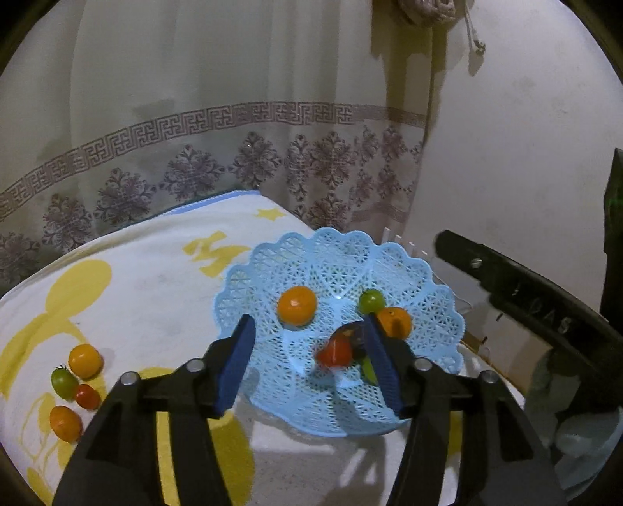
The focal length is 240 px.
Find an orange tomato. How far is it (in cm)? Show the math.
Location: (297, 306)
Edges: (276, 308), (317, 308)
Apparent size = 317 − 276 = 41 px
Actual size ≈ 3.8 cm
Depth = focal length × actual size ÷ apparent size = 240 × 3.8 ÷ 41 = 22.2 cm
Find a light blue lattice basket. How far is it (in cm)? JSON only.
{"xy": [421, 280], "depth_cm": 23.4}
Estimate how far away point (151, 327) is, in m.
0.214
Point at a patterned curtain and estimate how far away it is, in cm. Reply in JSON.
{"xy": [234, 117], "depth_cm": 42.3}
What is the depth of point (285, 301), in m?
0.222
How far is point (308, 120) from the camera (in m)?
0.429
